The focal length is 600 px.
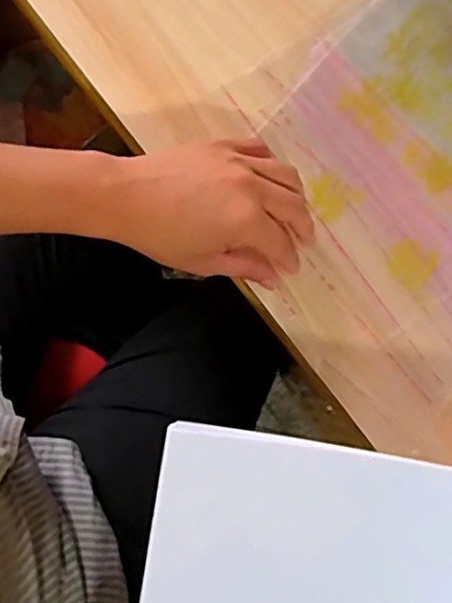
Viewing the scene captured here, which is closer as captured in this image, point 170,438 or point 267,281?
point 170,438

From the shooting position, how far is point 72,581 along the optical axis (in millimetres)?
477

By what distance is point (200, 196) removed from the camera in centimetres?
35.1

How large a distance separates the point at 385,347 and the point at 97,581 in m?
0.287

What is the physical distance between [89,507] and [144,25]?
1.273ft

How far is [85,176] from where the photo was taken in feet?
1.127

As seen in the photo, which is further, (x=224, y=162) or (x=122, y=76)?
(x=122, y=76)

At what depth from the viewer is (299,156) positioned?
437mm

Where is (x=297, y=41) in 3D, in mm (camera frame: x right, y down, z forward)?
(56, -202, 443)

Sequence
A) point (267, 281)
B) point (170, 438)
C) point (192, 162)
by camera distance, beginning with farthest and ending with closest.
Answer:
point (267, 281) > point (192, 162) > point (170, 438)

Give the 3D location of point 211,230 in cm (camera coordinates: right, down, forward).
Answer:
(-0.9, -4.3, 35.2)

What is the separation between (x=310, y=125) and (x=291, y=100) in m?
0.024

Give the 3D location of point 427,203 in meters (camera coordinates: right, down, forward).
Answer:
(0.147, -0.073, 0.438)

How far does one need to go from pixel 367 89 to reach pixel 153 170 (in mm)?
192

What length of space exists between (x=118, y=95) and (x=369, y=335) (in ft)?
0.817

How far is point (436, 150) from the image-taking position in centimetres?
44.4

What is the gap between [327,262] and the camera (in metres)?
0.432

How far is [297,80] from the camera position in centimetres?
43.8

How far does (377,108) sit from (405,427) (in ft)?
0.751

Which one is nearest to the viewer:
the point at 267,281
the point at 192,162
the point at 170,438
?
the point at 170,438

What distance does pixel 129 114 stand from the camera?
0.420 m

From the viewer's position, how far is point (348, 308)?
1.411ft
